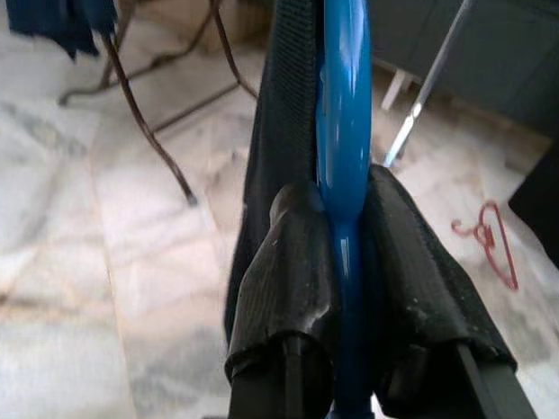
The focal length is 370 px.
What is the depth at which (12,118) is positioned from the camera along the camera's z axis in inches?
42.13

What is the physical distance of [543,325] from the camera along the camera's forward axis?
95.2 centimetres

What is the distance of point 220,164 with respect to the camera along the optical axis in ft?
3.624

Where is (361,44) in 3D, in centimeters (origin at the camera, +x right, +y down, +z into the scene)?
(1.6, -3.2, 6.9)

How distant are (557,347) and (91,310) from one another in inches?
44.07

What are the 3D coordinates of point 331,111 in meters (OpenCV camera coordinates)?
(0.010, -0.019, 0.069)

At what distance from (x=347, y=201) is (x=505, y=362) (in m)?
0.040

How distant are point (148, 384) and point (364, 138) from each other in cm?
78.0

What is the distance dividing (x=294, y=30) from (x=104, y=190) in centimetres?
99.5

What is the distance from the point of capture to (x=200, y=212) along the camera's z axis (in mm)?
976

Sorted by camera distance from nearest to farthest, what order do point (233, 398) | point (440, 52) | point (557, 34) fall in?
point (233, 398) < point (440, 52) < point (557, 34)

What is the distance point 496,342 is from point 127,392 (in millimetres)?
783

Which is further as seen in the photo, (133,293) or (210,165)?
(210,165)

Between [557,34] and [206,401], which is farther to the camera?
[557,34]

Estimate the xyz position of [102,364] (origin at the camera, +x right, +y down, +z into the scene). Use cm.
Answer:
(-35.2, 30.8, 71.6)

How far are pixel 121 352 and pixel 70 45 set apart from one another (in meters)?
0.574

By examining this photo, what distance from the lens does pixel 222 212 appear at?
990 mm

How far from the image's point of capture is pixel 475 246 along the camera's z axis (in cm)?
108.9

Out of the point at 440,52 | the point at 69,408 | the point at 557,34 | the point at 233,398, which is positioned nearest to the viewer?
the point at 233,398

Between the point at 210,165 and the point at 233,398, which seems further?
the point at 210,165

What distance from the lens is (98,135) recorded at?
3.569 feet

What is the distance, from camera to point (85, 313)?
0.771 meters

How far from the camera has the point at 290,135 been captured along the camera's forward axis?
101 millimetres
